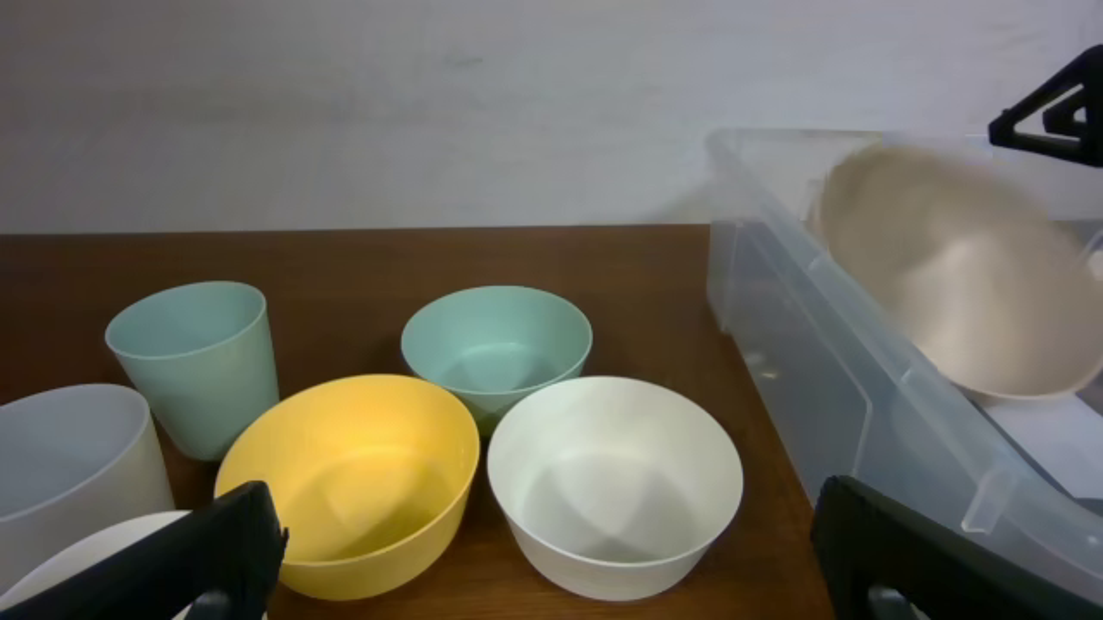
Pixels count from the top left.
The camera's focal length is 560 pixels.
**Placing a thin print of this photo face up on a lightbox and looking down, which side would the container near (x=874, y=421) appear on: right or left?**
Right.

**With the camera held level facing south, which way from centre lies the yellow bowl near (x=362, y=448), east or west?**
East.

